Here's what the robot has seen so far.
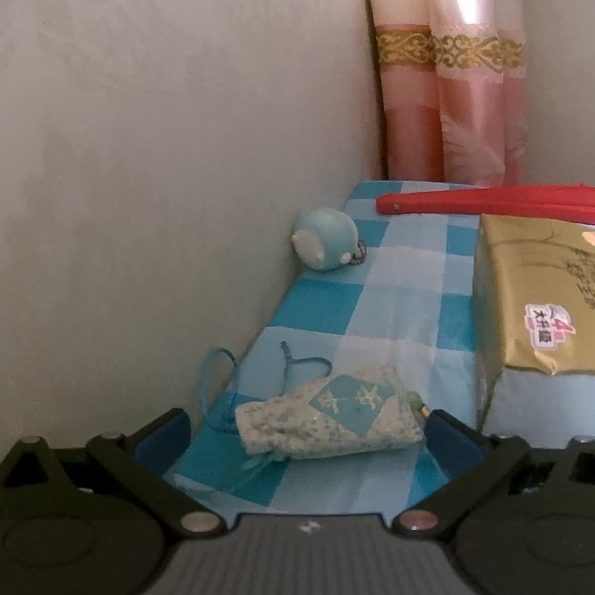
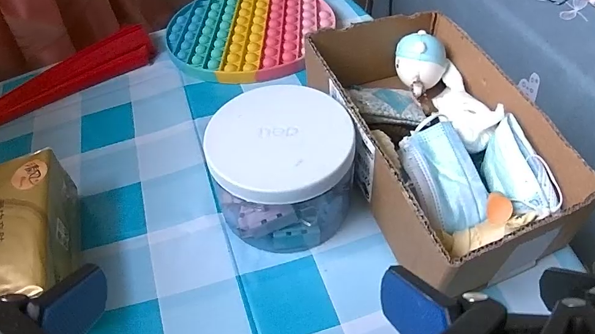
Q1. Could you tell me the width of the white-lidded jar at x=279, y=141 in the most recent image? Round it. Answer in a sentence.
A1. To grasp the white-lidded jar at x=279, y=141 in the most recent image, the gripper must open about 9 cm.

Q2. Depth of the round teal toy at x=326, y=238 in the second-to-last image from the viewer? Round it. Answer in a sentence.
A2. From the lens, the round teal toy at x=326, y=238 in the second-to-last image is about 26 cm away.

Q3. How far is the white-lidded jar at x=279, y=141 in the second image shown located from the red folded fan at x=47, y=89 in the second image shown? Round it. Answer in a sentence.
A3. The white-lidded jar at x=279, y=141 in the second image shown and the red folded fan at x=47, y=89 in the second image shown sit about 31 cm from each other.

